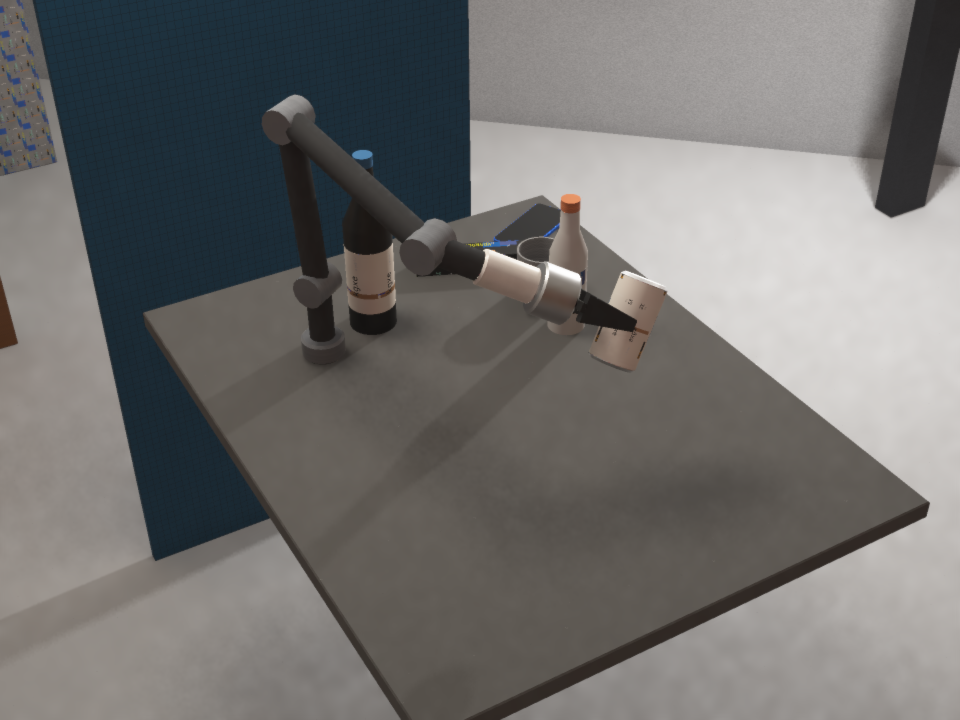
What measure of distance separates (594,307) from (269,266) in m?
1.087

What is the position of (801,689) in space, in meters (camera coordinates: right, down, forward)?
(0.624, 0.640, 2.543)

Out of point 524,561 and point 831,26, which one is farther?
point 831,26

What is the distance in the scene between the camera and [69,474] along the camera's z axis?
3.067m

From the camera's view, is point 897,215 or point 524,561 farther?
point 897,215

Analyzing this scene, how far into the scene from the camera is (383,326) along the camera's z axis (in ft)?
6.847

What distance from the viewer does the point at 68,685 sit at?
256.3 cm

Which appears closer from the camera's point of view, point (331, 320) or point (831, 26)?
point (331, 320)

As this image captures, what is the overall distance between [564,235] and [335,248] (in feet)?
2.544

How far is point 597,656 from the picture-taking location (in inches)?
61.20

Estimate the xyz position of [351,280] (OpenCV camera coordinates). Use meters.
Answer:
(-0.201, -0.124, 2.043)

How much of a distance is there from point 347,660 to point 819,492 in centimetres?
117.6

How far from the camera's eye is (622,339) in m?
1.701

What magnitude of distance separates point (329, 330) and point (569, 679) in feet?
2.336

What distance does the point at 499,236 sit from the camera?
2318mm

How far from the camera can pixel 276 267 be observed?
259.7 cm

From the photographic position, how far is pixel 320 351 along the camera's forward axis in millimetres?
2008
